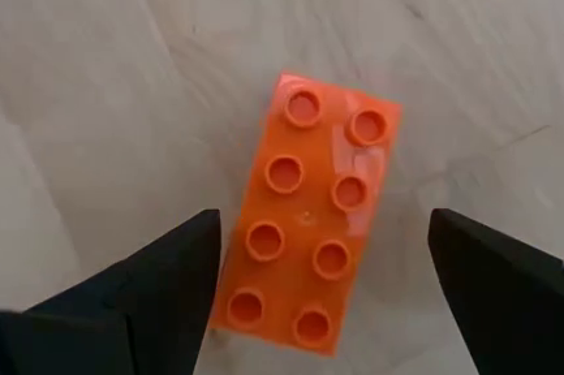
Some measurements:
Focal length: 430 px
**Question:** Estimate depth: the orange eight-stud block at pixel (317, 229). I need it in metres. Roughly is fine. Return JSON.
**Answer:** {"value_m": 0.09}

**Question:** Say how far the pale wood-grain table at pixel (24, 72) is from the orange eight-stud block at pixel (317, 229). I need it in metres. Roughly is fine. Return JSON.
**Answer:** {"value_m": 0.09}

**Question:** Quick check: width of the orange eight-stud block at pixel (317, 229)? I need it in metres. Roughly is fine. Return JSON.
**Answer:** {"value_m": 0.03}

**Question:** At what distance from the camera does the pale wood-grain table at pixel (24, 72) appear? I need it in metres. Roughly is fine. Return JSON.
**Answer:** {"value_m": 0.11}

